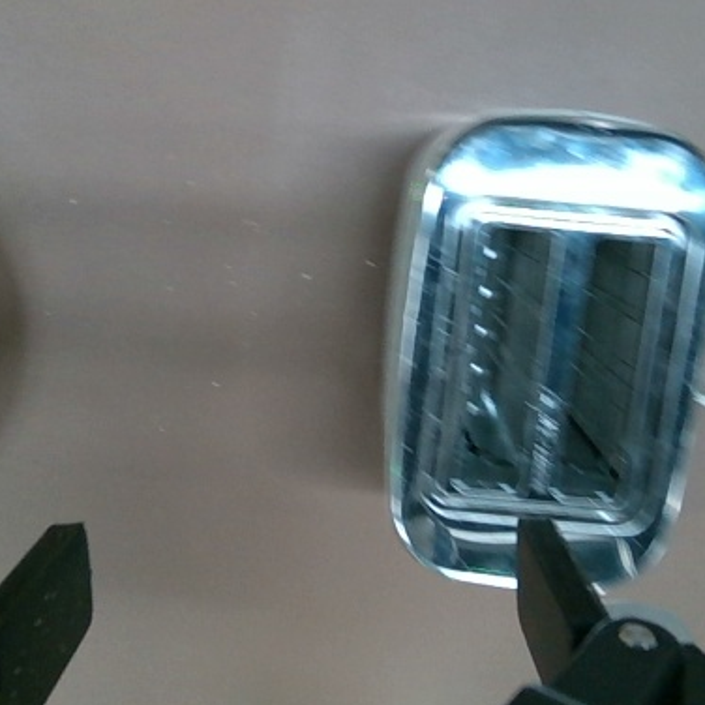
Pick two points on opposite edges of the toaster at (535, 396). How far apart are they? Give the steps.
Real span ≈ 24.8 cm
Endpoints: (505, 586), (580, 116)
Apparent span = √((580 - 505)² + (586 - 116)²) = 476 px
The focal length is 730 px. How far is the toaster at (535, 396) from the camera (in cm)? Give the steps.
Depth = focal length · real span / apparent span = 730 · 24.8 / 476 = 38.0 cm
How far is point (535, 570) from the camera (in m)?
0.13
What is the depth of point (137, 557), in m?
0.58
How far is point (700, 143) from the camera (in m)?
0.52
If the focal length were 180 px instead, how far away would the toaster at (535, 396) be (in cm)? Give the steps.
Depth = focal length · real span / apparent span = 180 · 24.8 / 476 = 9.4 cm
